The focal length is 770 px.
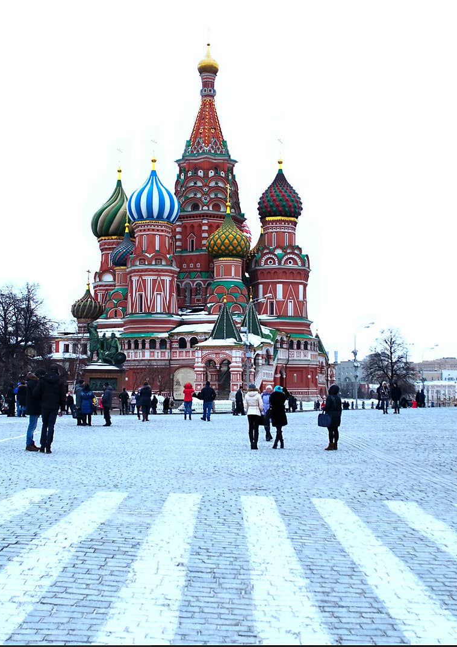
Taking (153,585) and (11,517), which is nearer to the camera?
(153,585)

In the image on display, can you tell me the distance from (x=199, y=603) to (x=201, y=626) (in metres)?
0.46

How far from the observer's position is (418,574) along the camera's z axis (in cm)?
600

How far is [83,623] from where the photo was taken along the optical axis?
183 inches

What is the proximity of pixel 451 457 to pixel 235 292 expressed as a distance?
57291 mm

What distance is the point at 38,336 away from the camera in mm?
54828

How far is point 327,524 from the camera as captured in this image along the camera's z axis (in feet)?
25.9

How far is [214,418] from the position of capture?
3578 centimetres

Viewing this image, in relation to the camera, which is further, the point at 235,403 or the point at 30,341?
the point at 30,341

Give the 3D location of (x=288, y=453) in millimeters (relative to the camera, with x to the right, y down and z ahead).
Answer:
(1268, 2768, 16437)

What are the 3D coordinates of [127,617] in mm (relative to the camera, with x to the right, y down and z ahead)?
(-621, 1809, 4764)

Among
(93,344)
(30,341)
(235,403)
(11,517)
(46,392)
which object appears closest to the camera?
(11,517)

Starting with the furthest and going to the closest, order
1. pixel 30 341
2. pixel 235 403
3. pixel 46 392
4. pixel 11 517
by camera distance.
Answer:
pixel 30 341
pixel 235 403
pixel 46 392
pixel 11 517

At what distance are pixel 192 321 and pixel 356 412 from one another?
28786mm

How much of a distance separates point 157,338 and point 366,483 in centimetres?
5767

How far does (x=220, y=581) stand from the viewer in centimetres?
570

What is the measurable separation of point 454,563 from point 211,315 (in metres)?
65.1

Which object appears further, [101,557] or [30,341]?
[30,341]

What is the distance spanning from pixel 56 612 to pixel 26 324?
50.7 meters

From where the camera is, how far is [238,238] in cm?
7316

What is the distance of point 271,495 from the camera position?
32.3 feet

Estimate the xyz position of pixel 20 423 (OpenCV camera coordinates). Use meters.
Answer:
(-7.63, 3.67, 28.18)

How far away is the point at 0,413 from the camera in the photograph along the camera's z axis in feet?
130
